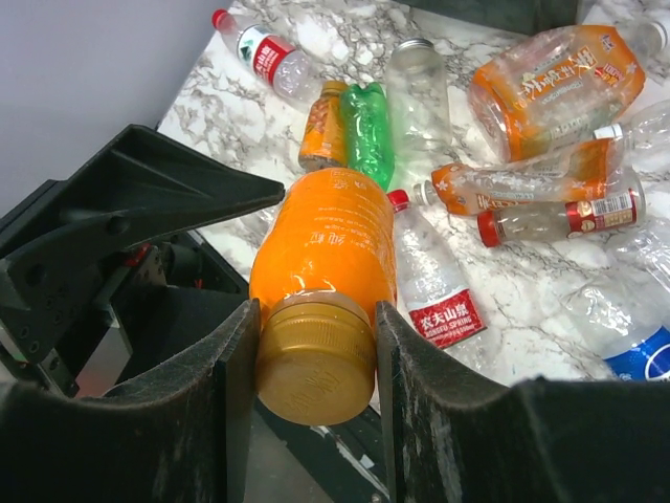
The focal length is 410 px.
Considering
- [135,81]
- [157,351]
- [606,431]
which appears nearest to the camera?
[606,431]

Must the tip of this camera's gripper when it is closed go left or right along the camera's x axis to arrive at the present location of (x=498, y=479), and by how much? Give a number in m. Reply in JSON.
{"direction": "right", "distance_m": 0.025}

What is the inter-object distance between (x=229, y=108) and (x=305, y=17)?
0.183 meters

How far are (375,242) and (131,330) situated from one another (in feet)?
0.523

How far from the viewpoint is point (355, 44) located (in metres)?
0.578

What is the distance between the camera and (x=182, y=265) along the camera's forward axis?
604 mm

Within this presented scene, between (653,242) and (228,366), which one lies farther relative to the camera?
(653,242)

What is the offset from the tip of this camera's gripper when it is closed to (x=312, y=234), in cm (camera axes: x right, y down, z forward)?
(-0.4, -2.7, 0.6)

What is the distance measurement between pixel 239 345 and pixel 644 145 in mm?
480

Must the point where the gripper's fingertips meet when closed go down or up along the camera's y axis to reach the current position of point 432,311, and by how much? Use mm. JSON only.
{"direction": "down", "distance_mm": 41}

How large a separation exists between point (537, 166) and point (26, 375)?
0.427 meters

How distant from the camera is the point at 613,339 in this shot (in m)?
0.385

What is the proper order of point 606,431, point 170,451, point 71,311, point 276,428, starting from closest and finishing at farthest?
point 606,431
point 170,451
point 71,311
point 276,428

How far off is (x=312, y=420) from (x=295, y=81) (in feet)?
1.696

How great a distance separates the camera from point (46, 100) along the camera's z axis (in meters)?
0.621

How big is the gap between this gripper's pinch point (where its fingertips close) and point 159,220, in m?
0.081

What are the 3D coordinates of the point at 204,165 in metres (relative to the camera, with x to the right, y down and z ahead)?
(-0.066, -0.044, 0.202)

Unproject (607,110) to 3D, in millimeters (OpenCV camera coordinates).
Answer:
(264, -141, 397)

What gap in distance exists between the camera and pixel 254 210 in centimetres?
19.6

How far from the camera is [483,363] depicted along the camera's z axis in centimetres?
45.8

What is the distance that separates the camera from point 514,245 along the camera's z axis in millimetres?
459

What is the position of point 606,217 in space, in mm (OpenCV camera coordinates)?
(254, -35, 383)

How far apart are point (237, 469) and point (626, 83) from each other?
1.543 feet

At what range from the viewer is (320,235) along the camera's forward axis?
6.07 inches

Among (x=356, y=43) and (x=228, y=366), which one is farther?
(x=356, y=43)

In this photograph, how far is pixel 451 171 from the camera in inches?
17.17
